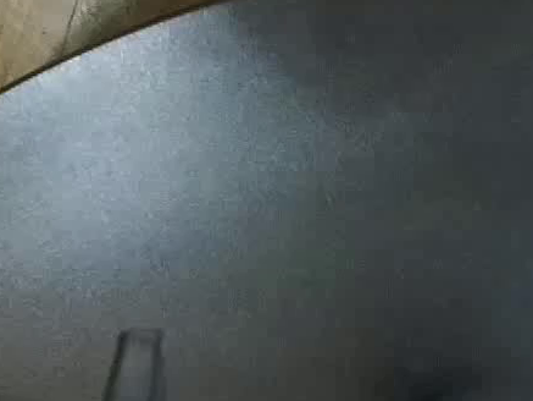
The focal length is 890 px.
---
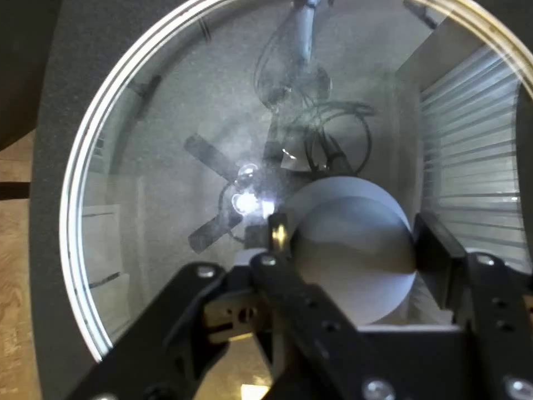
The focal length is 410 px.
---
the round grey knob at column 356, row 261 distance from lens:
0.159 metres
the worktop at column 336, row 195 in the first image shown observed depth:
0.468 metres
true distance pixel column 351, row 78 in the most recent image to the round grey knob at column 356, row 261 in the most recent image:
0.112 metres
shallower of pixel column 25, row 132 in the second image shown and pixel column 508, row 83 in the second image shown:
pixel column 508, row 83 in the second image shown
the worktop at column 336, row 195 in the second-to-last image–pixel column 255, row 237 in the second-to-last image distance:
0.048 metres
